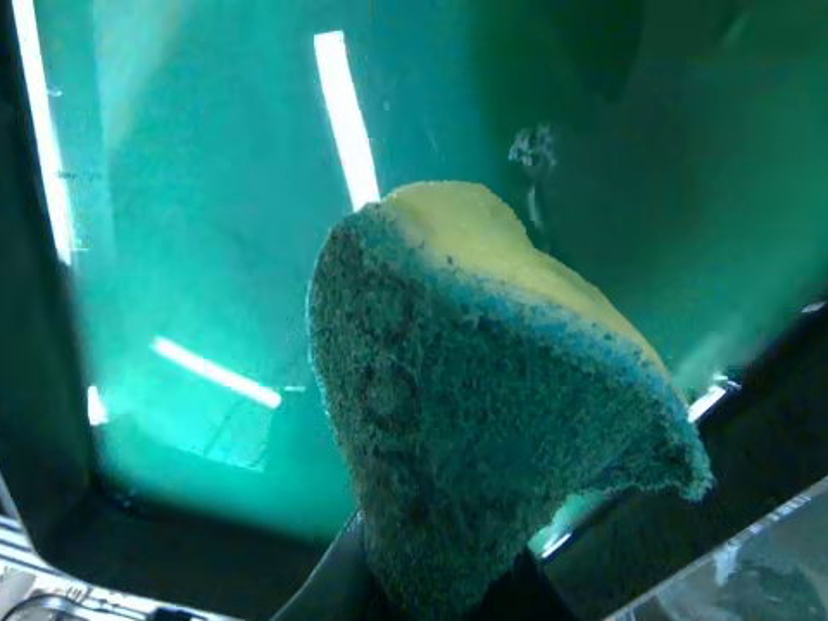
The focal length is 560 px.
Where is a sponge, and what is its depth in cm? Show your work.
Position in the image: (502, 399)
Edge pixels: (385, 200), (545, 523)
Span in the image = √((545 − 385)² + (523 − 200)²) = 360 px
Physical span ≈ 4.6 cm
Depth = focal length × physical span / span in the image = 560 × 4.6 / 360 = 7.2 cm
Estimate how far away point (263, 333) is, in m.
0.156
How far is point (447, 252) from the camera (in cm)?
6.8
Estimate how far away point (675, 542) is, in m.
0.154
